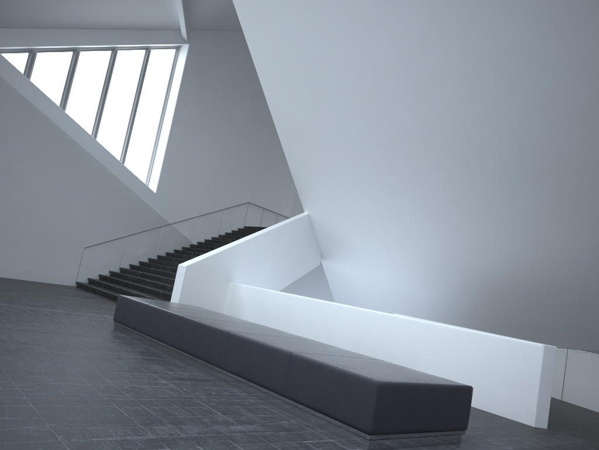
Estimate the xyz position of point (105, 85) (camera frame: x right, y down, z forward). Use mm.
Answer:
(-6568, -4725, 17570)

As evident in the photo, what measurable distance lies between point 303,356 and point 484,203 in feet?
20.5

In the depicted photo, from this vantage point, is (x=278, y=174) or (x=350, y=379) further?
(x=278, y=174)

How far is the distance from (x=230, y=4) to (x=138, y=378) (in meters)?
17.2

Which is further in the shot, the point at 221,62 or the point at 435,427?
the point at 221,62

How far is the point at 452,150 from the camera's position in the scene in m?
9.70

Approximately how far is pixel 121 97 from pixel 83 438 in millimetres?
16714

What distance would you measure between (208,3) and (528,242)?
14.2 metres

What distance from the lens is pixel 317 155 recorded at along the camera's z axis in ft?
45.7

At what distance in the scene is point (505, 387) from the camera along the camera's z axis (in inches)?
287

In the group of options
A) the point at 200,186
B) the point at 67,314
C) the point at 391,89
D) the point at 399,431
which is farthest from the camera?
the point at 200,186

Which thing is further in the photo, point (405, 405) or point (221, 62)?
point (221, 62)

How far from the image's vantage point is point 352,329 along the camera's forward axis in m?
9.69

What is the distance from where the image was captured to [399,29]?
29.0ft

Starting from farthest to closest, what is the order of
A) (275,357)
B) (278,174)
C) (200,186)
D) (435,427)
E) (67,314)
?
(278,174) → (200,186) → (67,314) → (275,357) → (435,427)

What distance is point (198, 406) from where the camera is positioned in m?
4.66

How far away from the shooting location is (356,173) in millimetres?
12953

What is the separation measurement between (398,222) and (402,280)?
250 centimetres

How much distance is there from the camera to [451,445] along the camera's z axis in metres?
5.01

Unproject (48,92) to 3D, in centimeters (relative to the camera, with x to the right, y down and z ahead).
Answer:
(-777, -409, 1607)

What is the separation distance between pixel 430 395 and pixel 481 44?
5.42 metres

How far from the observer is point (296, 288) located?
2455cm

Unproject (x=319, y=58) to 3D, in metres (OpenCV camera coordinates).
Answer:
(0.43, -3.57, 11.11)
